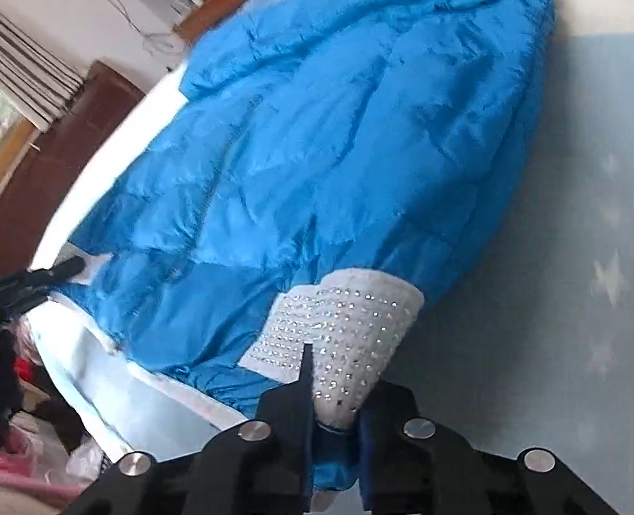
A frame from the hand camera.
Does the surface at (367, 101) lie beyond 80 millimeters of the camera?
Yep.

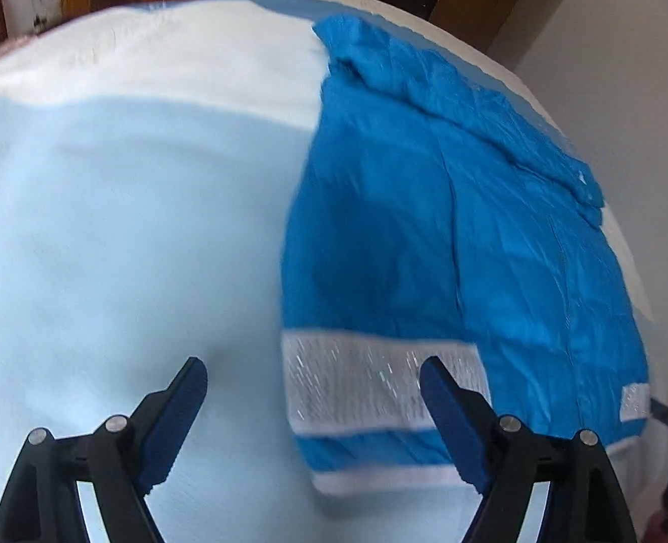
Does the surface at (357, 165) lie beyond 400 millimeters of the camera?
Nope.

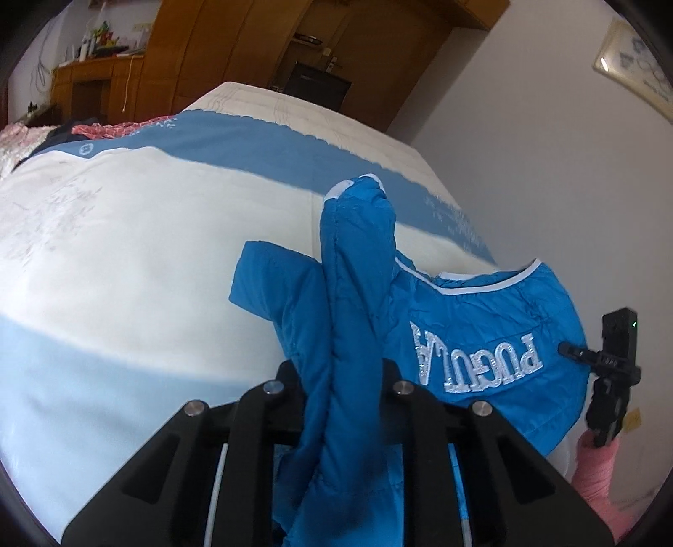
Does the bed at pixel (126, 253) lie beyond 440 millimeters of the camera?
Nope.

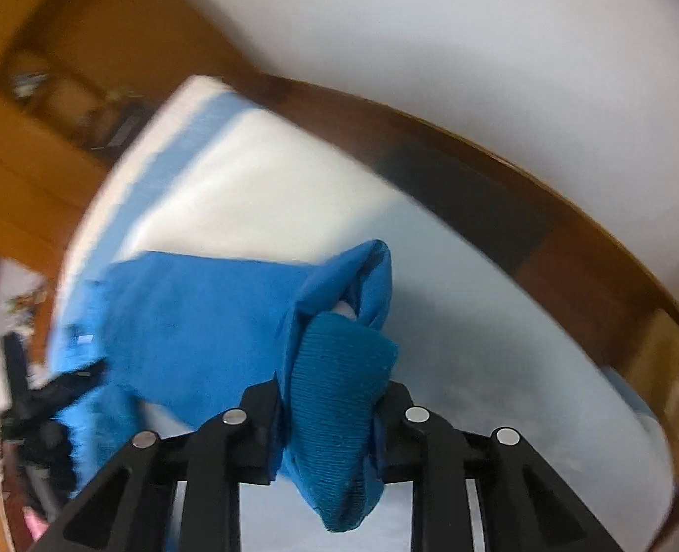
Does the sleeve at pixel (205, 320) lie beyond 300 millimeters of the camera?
Nope.

